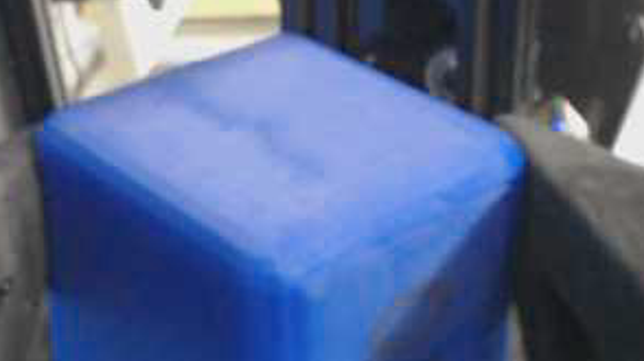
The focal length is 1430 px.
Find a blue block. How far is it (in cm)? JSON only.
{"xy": [281, 226], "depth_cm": 13.3}
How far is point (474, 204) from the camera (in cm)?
14.0
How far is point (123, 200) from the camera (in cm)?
14.1
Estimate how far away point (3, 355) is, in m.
0.14
